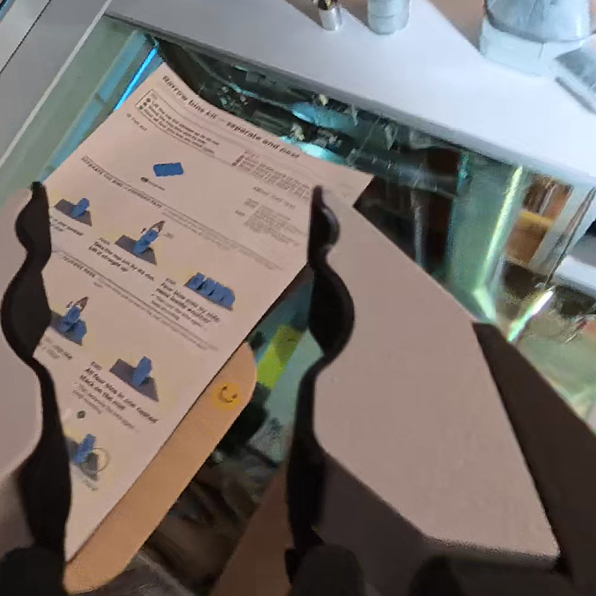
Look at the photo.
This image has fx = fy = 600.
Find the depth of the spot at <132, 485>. 45 cm
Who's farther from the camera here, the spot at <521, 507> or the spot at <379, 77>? the spot at <379, 77>
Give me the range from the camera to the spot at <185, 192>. 60 cm
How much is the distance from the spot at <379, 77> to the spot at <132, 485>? 293 cm
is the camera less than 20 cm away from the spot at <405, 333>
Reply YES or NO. YES
